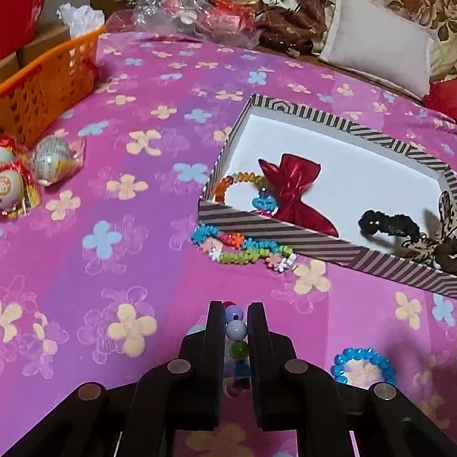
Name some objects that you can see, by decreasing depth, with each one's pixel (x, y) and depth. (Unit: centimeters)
- red satin bow: [295, 174], 29.3 cm
- black scrunchie: [371, 222], 28.3 cm

